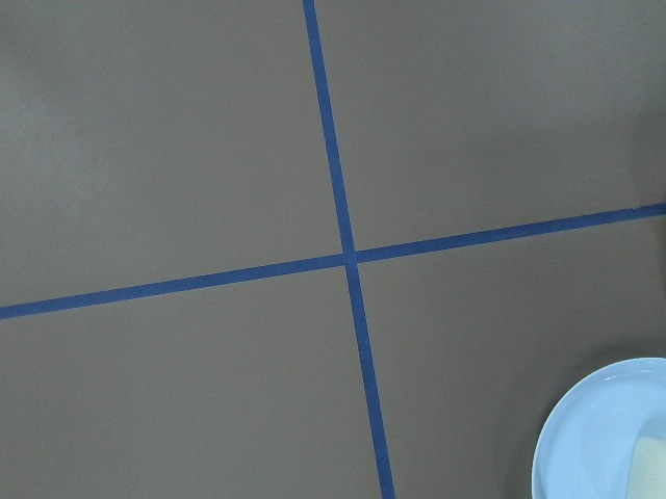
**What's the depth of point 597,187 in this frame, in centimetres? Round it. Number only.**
40

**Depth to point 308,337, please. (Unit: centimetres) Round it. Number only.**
39

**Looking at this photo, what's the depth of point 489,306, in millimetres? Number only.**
387

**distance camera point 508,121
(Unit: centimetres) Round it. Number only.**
41

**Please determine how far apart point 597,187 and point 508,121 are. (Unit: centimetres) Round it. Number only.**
9

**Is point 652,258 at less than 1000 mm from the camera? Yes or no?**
Yes.

